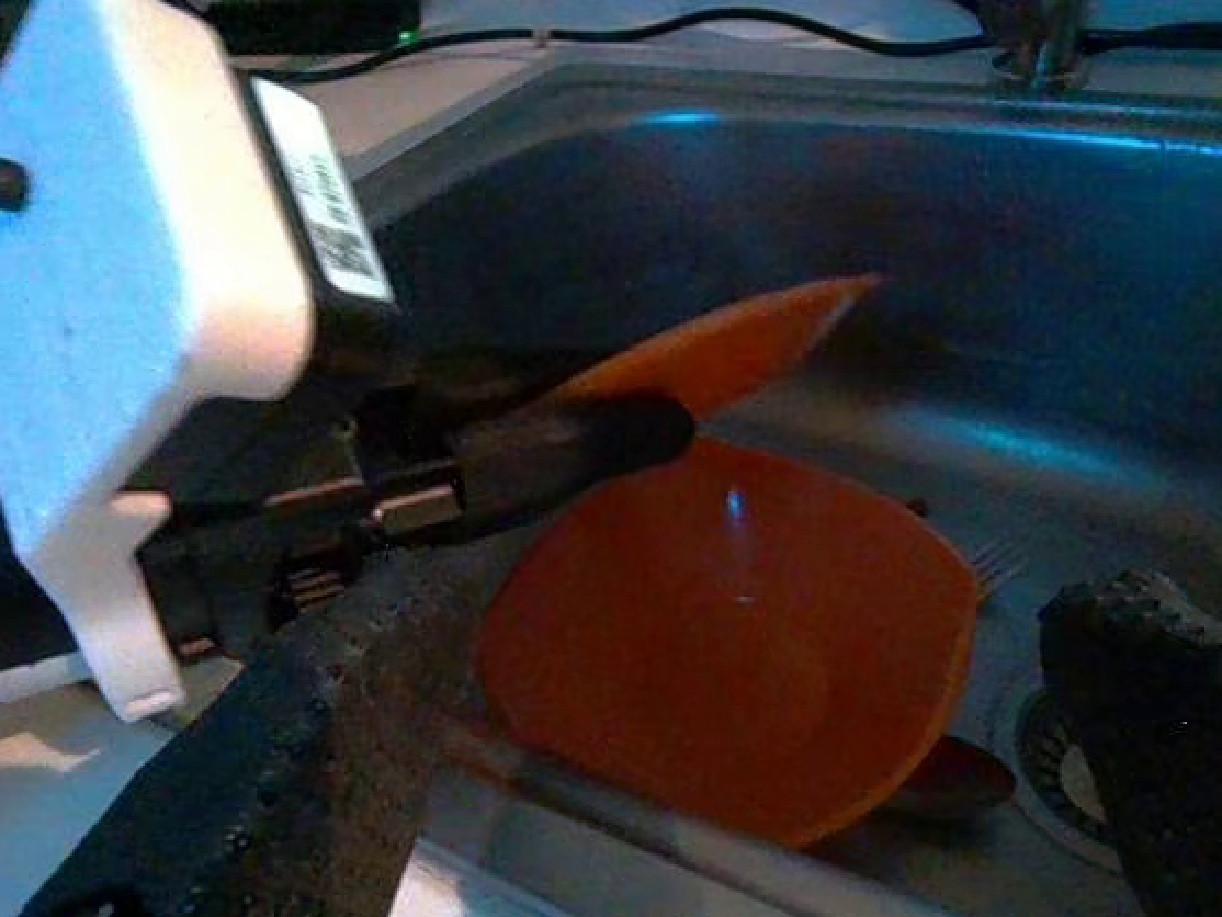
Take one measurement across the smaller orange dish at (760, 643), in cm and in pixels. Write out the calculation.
Physical span ≈ 18.6 cm
Edge pixels: (534, 551), (946, 720)
Span in pixels = √((946 − 534)² + (720 − 551)²) = 445 px
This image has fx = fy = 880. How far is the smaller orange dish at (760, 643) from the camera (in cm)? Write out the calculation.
Depth = focal length × physical span ÷ span in pixels = 880 × 18.6 ÷ 445 = 36.8 cm
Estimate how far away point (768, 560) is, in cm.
41.5
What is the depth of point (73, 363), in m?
0.093
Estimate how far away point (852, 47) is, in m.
0.475
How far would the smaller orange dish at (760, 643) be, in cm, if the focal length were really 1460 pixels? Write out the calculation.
Depth = focal length × physical span ÷ span in pixels = 1460 × 18.6 ÷ 445 = 61.0 cm
